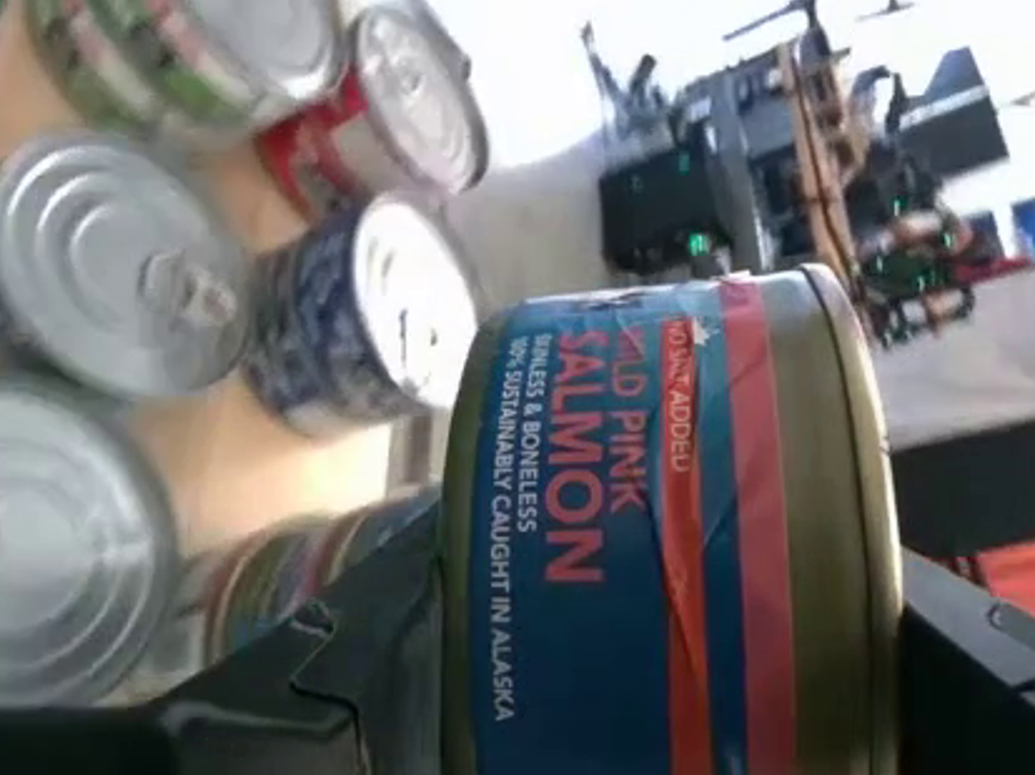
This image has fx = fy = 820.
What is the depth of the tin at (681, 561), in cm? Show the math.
Physical span ≈ 4.4 cm
Edge pixels: (444, 561), (898, 561)
Apparent span = 898 − 444 = 454 px
Distance = focal length × physical span ÷ apparent span = 820 × 4.4 ÷ 454 = 7.9 cm
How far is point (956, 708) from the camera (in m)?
0.07
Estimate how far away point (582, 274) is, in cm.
321.2
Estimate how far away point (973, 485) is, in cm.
383.6
